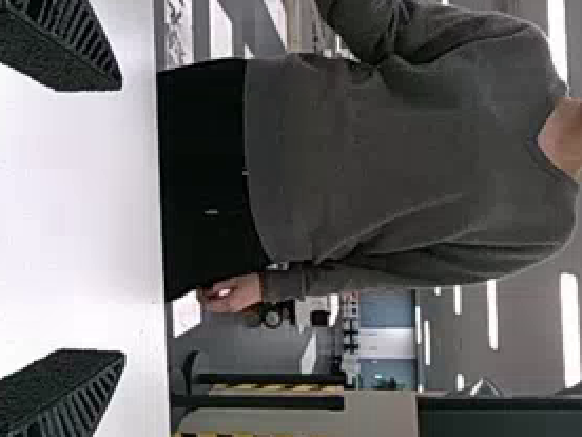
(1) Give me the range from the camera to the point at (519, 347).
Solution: Roughly 5106 mm.
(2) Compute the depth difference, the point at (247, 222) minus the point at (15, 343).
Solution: Roughly 404 mm.
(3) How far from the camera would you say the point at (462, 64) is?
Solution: Roughly 727 mm.
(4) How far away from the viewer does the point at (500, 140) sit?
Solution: Roughly 721 mm.
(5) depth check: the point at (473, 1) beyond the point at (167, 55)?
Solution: Yes.
